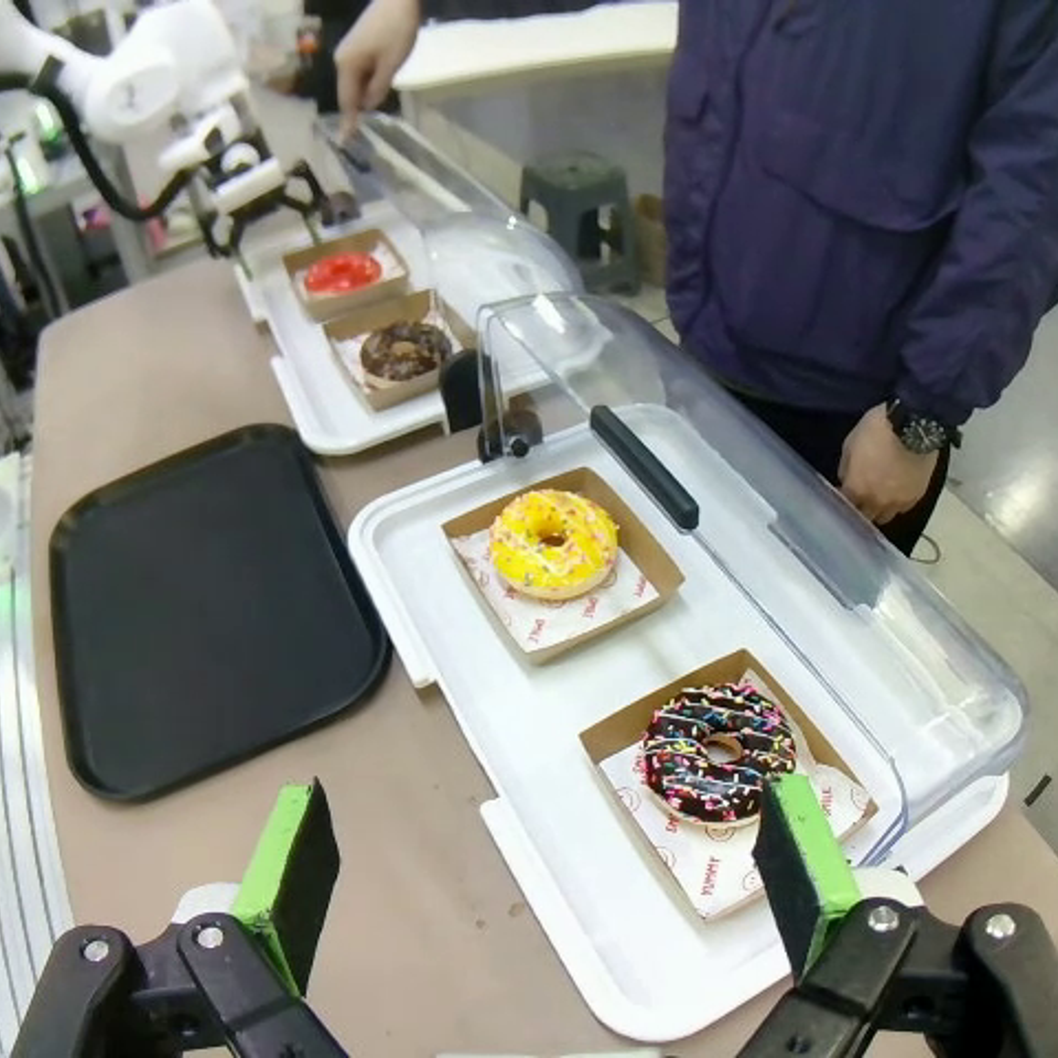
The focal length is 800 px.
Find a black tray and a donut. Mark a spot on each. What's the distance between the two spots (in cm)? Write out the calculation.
Black tray: pixel (214, 622), depth ≈ 57.8 cm
Donut: pixel (706, 792), depth ≈ 45.2 cm
Difference in the image plane ≈ 37.4 cm
Depth difference = 57.8 - 45.2 = 12.6 cm
Distance = √(difference in the image plane² + depth difference²) = √(37.4² + 12.6²) = 39.5 cm
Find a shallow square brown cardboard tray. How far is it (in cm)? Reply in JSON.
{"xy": [646, 552], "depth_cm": 58.9}
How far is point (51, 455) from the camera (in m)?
0.72
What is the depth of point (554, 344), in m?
0.52
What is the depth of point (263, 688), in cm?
53.8
